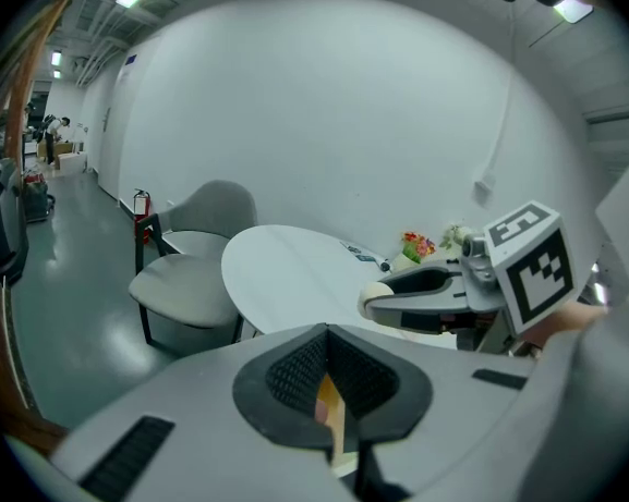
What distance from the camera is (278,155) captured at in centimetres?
72.7

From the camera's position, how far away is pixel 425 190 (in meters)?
0.620

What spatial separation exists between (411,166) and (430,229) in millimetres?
305

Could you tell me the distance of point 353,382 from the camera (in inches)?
2.98

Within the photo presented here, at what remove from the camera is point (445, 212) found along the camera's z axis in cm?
62.4

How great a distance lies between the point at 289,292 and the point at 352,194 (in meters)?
0.560

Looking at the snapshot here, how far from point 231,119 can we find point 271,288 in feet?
3.210

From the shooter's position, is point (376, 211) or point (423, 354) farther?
point (376, 211)

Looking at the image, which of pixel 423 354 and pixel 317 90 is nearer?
pixel 423 354

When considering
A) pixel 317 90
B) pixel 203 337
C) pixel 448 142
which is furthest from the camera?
pixel 203 337

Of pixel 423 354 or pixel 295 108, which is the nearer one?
pixel 423 354

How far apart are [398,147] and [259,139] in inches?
26.44

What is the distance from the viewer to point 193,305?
1.684ft

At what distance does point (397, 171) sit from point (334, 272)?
0.541m

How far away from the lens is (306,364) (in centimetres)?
8.0

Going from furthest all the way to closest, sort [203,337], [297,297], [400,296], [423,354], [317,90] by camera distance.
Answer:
[203,337] → [317,90] → [297,297] → [400,296] → [423,354]

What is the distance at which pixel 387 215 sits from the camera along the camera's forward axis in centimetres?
69.9

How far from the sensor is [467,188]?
561 mm

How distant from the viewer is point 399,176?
63.3cm

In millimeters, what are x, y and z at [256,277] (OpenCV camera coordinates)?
(-117, 53, 324)

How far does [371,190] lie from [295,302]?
604 mm

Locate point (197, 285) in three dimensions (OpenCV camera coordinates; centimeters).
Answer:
(-47.4, 14.5, 59.3)

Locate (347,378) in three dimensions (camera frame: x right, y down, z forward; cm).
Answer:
(1.8, 7.5, 8.2)
